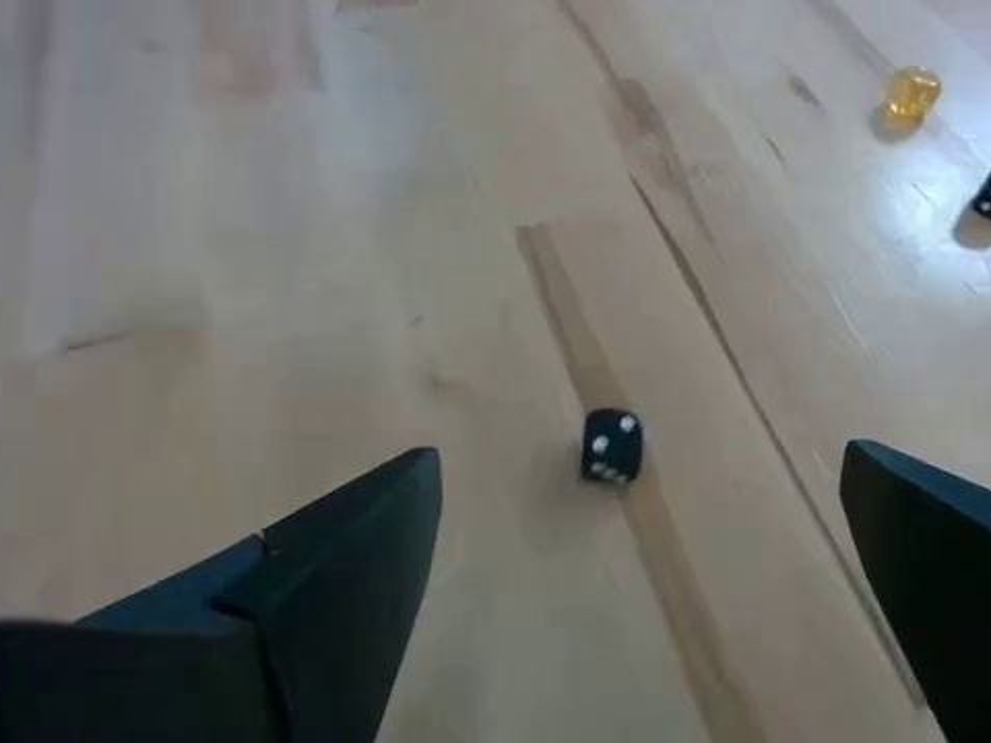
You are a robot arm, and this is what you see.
For the fingers to line up with the small black die at (612, 430), the hand should shift 0.6 cm left.
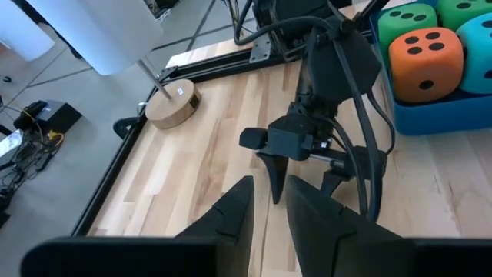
For the fingers to line up with the green die at (457, 18), the hand should shift 29.4 cm right.
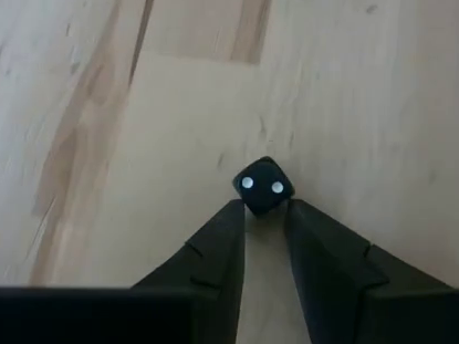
For the fingers to line up with the black die at (261, 183), the hand should shift 0.3 cm left.
